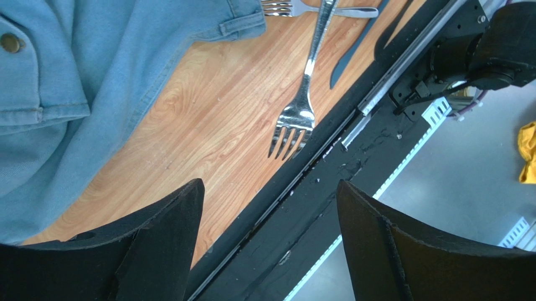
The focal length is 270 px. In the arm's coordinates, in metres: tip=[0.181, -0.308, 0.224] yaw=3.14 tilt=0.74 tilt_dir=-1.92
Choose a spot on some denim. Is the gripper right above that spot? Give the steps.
Denim: at (84, 76)
Spot straight below the gripper: (223, 137)
Offset right in the picture ~ -0.142 m
Offset up in the picture ~ 0.071 m
Picture right, in the arm's axes = (cos(yaw), sin(yaw)) = (cos(3.14), sin(3.14)) = (-1.000, 0.002)
Picture up, in the arm's axes = (-sin(yaw), cos(yaw)) = (-0.002, -1.000)
Move = offset right * picture right + offset up * picture up = -0.142 * (-1.000, 0.002) + 0.071 * (-0.002, -1.000) = (0.142, -0.071) m
Goal = tip + move = (0.181, -0.308) + (0.142, -0.071) = (0.323, -0.379) m
Length of the move = sqrt(0.142**2 + (-0.071)**2) = 0.159 m
Lined up (within 0.02 m)? 0.159 >= 0.02, so no
